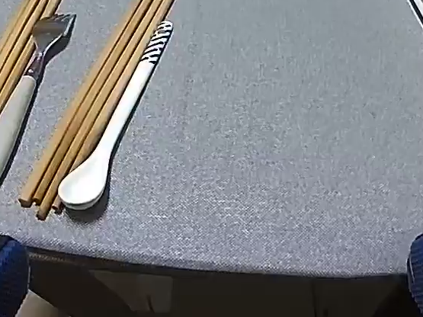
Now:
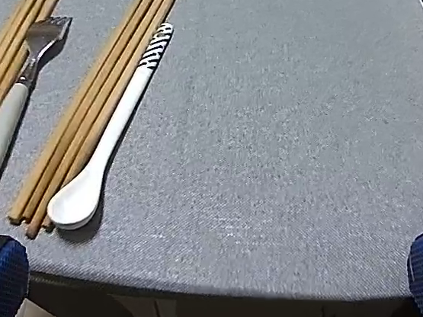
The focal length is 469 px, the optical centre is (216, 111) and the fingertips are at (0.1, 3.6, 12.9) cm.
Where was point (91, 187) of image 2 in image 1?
[97, 171]
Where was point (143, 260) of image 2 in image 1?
[147, 239]
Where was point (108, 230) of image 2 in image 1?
[114, 211]
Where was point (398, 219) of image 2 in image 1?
[385, 203]
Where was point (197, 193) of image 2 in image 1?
[197, 177]
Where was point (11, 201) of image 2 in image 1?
[21, 185]
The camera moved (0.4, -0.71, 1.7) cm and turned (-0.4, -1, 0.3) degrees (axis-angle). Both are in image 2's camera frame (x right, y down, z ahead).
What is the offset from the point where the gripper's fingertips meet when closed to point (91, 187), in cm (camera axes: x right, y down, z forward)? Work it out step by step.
Same point in image 1: (97, 171)
Lens distortion: small
Without the rotation = (97, 171) rotated by (0.4, 1, -0.3) degrees = (106, 168)
Parallax in y = 168 − 187 = -19 px
Pixels from centre = 168 − 111 = 57 px
Depth = (focal length × move down − pixels from centre × move ahead) ÷ parallax = (469 × (-0.71) − 57 × 1.7) ÷ (-19) = (-332.99 − 96.9) ÷ (-19) = -429.89 ÷ (-19) = 22.6 cm
Right of the camera ≈ -6.2 cm
Down from the camera ≈ 3.8 cm
From the fingertips = (right, down, depth) − fingertips = (-6.2, 3.8, 22.6) − (0.1, 3.6, 12.9) = (-6.3, 0.2, 9.7) cm
Between the fingers? no
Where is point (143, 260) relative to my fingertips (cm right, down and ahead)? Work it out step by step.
Same point in image 1: (147, 239)
Lens distortion: too large to triangulate
Depth by eye ≈ 20.4 cm
Right of the camera ≈ -3.3 cm
Down from the camera ≈ 6.8 cm
From the fingertips = (right, down, depth) − fingertips = (-3.3, 6.8, 20.4) − (0.1, 3.6, 12.9) = (-3.4, 3.2, 7.5) cm
Between the fingers? no
